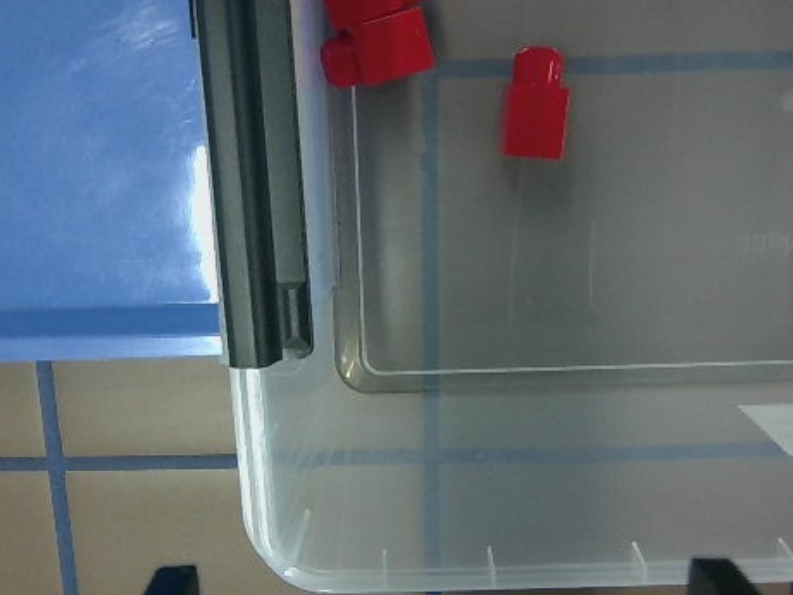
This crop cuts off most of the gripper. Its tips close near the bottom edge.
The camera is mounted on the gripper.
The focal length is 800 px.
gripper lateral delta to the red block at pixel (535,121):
right: 7 centimetres
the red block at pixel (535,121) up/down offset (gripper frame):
up: 12 centimetres
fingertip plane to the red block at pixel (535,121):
27 centimetres
